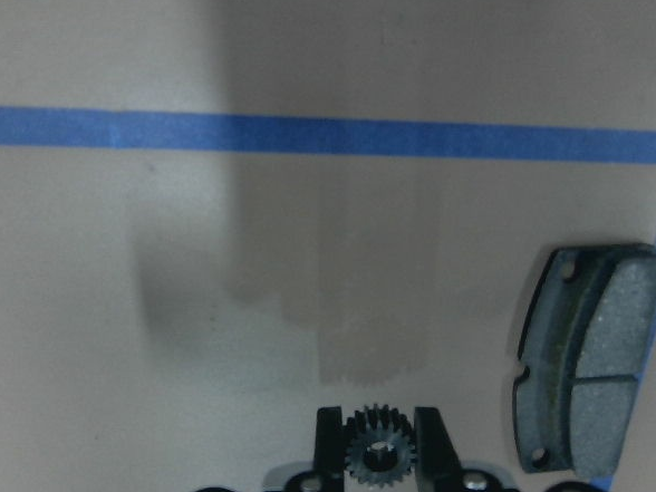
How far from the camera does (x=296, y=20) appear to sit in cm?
13.5

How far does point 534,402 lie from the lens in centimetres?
17.9

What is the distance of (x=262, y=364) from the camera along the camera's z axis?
16.7 centimetres

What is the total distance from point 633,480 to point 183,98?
0.722 ft

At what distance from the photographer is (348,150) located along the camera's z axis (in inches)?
5.82

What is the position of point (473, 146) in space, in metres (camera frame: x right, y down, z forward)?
(0.043, -0.029, 0.152)

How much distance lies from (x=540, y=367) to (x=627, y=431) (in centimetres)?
5.7

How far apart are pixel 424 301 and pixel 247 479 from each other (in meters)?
0.089

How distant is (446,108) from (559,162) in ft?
0.131

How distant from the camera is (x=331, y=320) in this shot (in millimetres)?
165

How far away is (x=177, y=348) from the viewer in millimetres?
162

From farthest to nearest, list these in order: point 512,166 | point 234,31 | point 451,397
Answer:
1. point 451,397
2. point 512,166
3. point 234,31

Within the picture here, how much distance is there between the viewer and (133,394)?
0.166 meters

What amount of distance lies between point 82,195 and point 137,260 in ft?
0.076

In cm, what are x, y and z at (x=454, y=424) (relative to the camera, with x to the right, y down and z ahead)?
(4.6, 6.4, 18.4)

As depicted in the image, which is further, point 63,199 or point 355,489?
point 355,489

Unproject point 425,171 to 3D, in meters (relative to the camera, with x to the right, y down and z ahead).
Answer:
(0.029, -0.022, 0.152)

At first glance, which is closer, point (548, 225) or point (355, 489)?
point (548, 225)

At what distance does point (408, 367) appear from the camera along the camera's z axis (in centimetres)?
17.4

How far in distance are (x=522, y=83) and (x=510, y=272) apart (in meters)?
0.059

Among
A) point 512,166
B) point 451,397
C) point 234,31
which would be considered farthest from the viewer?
point 451,397

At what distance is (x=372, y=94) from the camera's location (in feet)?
0.471

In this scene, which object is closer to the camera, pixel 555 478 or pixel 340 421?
pixel 340 421
